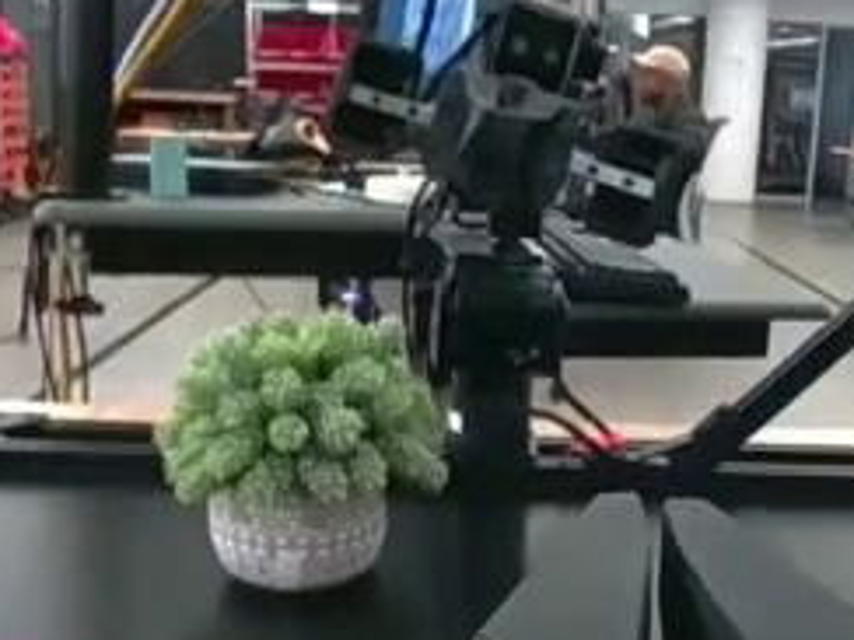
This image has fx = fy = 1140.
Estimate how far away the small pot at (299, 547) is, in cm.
59.7
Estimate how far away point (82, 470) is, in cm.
73.9
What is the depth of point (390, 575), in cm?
60.4
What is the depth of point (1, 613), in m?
0.549
